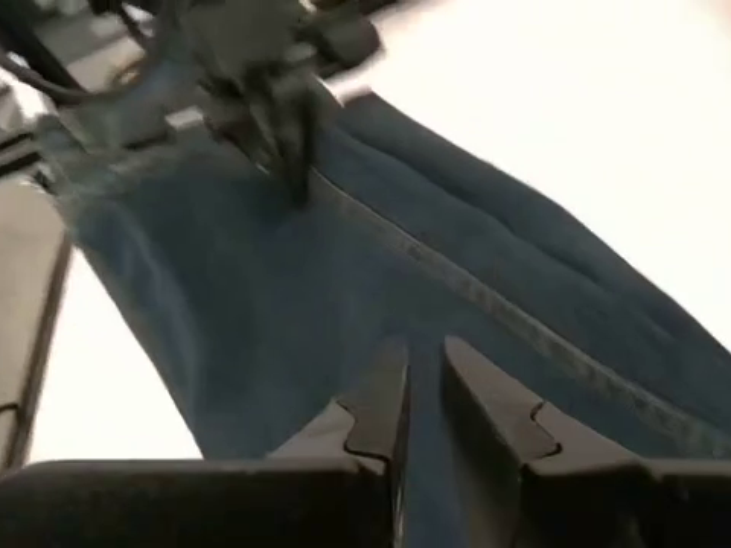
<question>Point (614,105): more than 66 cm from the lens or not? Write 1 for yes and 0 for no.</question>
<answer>0</answer>
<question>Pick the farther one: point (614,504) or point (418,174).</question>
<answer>Point (418,174) lies farther out.</answer>
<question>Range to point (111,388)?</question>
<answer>Roughly 35.3 cm from the viewpoint.</answer>
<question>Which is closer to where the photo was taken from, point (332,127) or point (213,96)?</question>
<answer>Closer: point (213,96)</answer>
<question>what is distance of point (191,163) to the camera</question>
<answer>Close to 40.8 cm.</answer>
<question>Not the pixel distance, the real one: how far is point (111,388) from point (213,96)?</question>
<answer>My estimate is 21.8 cm.</answer>
